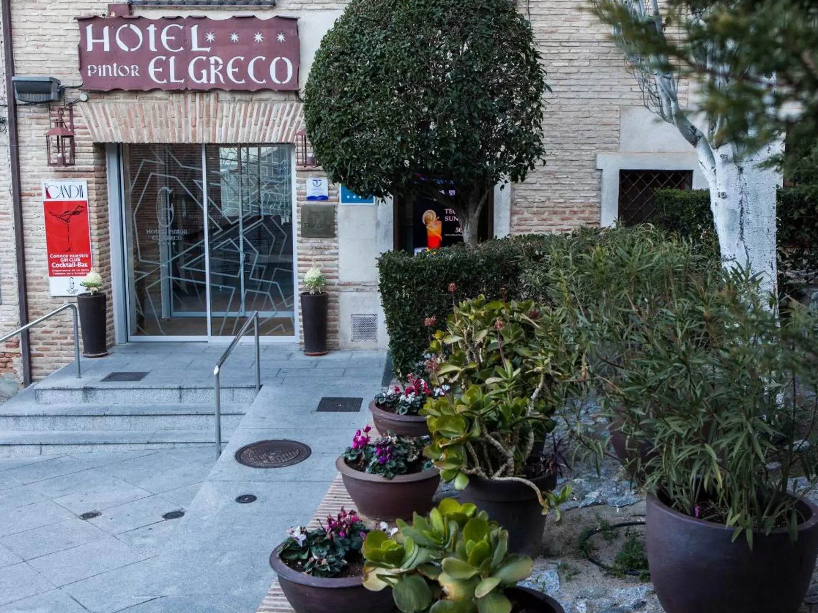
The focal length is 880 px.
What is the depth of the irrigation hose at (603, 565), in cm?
459.8
